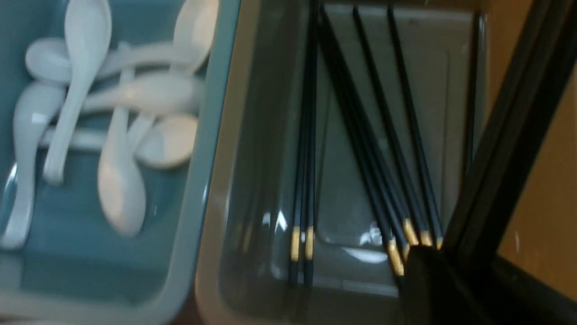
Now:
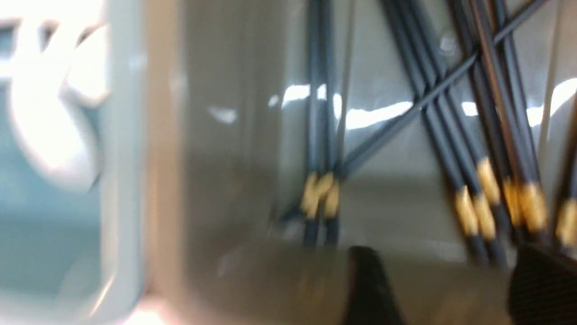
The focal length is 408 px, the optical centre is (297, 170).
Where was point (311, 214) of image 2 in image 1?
[294, 255]
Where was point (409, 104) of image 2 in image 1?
[359, 185]
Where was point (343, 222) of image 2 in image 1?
[316, 263]
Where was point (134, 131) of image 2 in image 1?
[206, 177]
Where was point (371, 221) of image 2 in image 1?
[335, 262]
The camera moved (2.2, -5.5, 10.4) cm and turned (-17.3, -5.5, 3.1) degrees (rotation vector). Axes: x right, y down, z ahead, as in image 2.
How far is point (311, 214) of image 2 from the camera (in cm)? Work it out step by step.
Same point in image 1: (294, 255)
Lens distortion: small
Corrected for the turn = (294, 255) rotated by (17.3, 5.5, -3.1) degrees = (334, 130)
Parallax in y = 130 - 214 = -84 px
Pixels from centre = 130 - 170 = -40 px
Depth = (focal length × move down - pixels from centre × move ahead) / parallax = (408 × (-5.5) - (-40) × 10.4) / (-84) = (-2244 - (-416)) / (-84) = -1828 / (-84) = 21.8 cm
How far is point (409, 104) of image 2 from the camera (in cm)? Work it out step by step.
Same point in image 1: (359, 185)
Lens distortion: small
Corrected for the turn = (359, 185) rotated by (17.3, 5.5, -3.1) degrees = (400, 53)
Parallax in y = 53 - 104 = -51 px
Pixels from centre = 53 - 170 = -117 px
Depth = (focal length × move down - pixels from centre × move ahead) / parallax = (408 × (-5.5) - (-117) × 10.4) / (-51) = (-2244 - (-1216.8)) / (-51) = -1027.2 / (-51) = 20.1 cm
